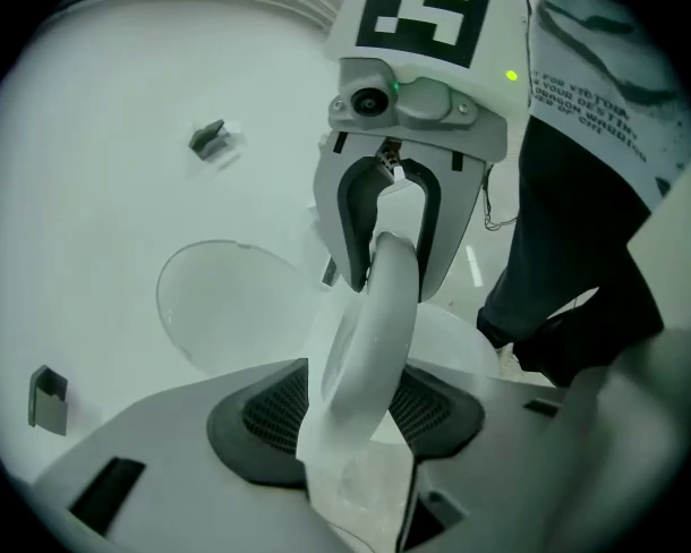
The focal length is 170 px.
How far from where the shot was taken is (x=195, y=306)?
0.330 meters

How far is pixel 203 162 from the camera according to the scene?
521mm

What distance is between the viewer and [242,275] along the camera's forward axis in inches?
16.45

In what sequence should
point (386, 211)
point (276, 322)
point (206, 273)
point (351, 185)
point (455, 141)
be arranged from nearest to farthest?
point (455, 141)
point (351, 185)
point (206, 273)
point (276, 322)
point (386, 211)

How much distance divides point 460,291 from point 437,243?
0.813m

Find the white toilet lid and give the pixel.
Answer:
(377,315)

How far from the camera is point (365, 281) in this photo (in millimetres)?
136

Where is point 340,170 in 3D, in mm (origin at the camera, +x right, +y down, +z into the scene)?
(-3, -70, 102)

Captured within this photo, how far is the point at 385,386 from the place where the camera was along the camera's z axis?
0.094 metres

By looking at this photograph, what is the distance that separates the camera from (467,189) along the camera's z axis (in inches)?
2.88

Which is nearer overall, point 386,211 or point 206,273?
point 206,273

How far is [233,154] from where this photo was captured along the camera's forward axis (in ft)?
2.081

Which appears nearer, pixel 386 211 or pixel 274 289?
pixel 274 289

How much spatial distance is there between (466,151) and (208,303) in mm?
507

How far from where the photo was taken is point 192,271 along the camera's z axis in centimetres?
32.4

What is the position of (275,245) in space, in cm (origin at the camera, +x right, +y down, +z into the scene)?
(-36.3, -16.3, 85.0)

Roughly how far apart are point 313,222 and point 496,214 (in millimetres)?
1180

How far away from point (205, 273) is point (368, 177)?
0.431m
